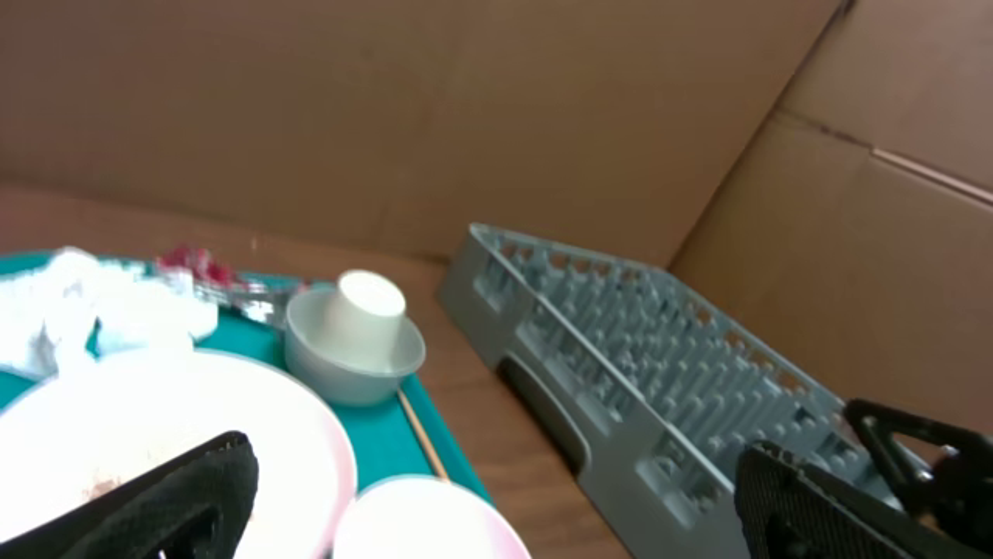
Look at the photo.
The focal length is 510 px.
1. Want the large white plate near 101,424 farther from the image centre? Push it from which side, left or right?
Right.
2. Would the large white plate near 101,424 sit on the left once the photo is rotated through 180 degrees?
No.
